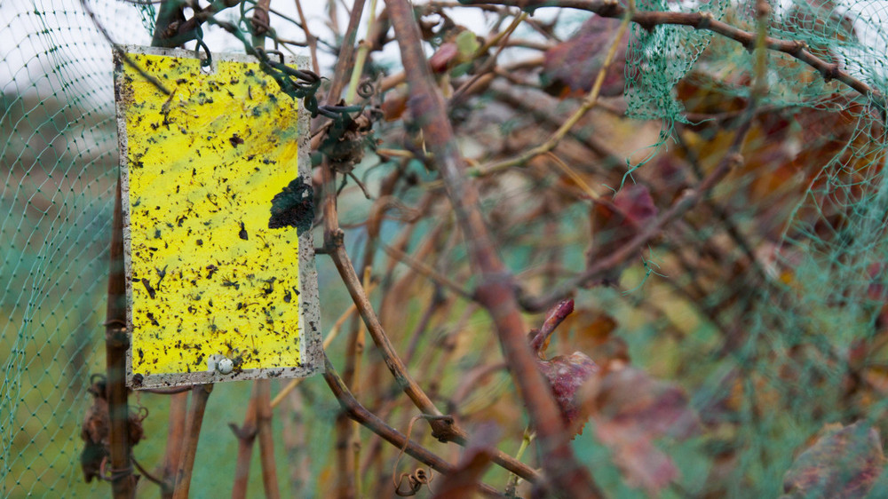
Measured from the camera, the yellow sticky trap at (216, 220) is 58 cm away.
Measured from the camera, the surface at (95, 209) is 74 cm away.
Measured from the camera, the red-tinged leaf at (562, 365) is 61 cm away.
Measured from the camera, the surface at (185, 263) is 57 cm away.
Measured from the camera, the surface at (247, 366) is 57 cm away.
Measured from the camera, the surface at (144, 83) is 57 cm away.
